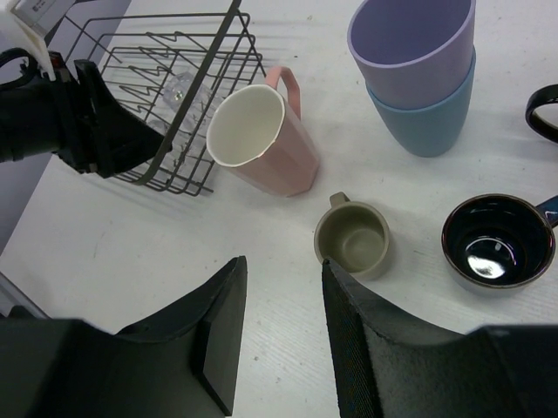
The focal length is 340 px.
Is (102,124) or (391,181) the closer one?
(102,124)

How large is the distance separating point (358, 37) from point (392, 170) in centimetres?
14.6

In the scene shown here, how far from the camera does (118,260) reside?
48.5cm

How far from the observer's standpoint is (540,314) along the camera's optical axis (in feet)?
0.849

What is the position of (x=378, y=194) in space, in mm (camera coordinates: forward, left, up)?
(344, -93, 20)

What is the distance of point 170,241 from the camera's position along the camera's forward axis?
45.1 cm

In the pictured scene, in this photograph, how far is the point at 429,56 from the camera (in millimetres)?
196

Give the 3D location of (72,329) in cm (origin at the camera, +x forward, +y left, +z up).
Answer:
(3.5, 2.2, -1.2)

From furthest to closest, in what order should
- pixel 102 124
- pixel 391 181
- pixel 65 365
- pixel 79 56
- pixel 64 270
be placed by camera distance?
pixel 79 56, pixel 64 270, pixel 391 181, pixel 102 124, pixel 65 365

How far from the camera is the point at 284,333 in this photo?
34.5cm

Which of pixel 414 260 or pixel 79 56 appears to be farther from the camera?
pixel 79 56

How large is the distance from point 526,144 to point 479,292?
0.447 ft

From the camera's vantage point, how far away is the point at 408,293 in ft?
0.999

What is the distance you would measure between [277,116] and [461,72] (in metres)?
0.161

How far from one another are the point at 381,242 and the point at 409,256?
2.8cm

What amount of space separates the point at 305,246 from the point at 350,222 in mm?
64

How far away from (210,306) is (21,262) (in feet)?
2.230

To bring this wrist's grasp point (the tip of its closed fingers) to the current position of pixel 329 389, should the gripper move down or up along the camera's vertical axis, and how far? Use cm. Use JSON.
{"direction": "down", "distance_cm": 14.2}

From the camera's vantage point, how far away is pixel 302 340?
1.098 feet

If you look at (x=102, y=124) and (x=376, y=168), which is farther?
(x=376, y=168)

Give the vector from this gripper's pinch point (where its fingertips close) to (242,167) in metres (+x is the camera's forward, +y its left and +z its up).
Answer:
(0.143, 0.035, 0.058)

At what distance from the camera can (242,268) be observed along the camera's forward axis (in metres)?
0.130

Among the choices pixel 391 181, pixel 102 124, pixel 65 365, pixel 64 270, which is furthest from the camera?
pixel 64 270

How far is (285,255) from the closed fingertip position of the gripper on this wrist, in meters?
0.222

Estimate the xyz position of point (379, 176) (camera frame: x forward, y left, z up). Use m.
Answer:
(0.349, -0.095, 0.039)

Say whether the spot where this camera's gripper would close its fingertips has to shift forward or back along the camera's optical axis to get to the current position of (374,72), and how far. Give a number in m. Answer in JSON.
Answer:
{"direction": "forward", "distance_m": 0.070}

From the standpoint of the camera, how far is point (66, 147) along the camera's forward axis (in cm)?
30.5
